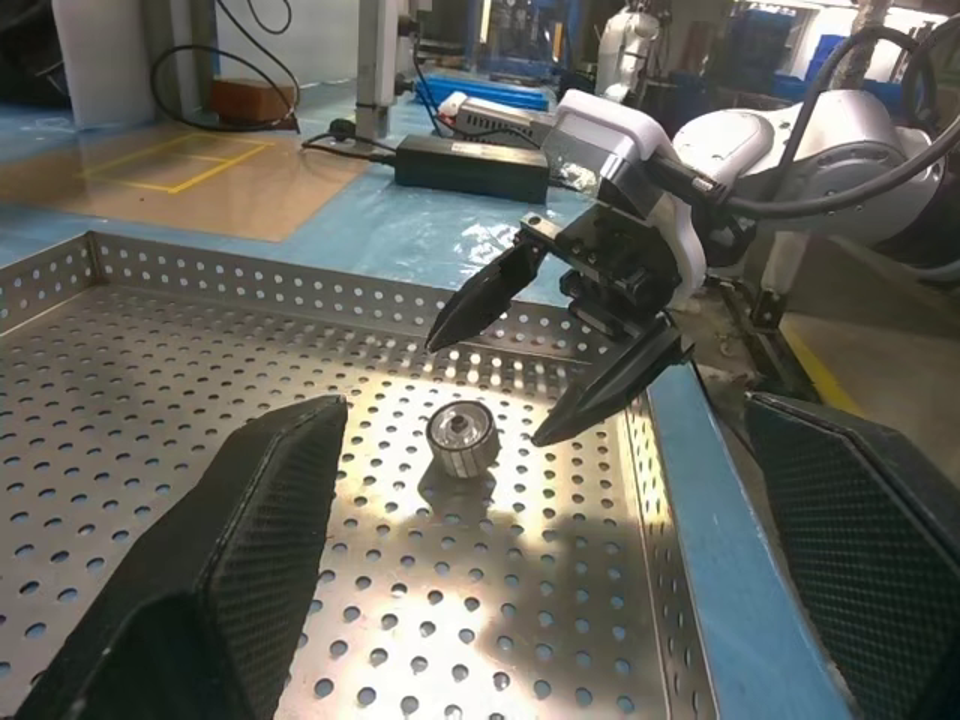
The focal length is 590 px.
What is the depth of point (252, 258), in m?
0.41
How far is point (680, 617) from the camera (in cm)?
21.4
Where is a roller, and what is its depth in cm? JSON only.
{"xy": [462, 440], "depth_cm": 28.8}
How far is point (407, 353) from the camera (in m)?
0.39
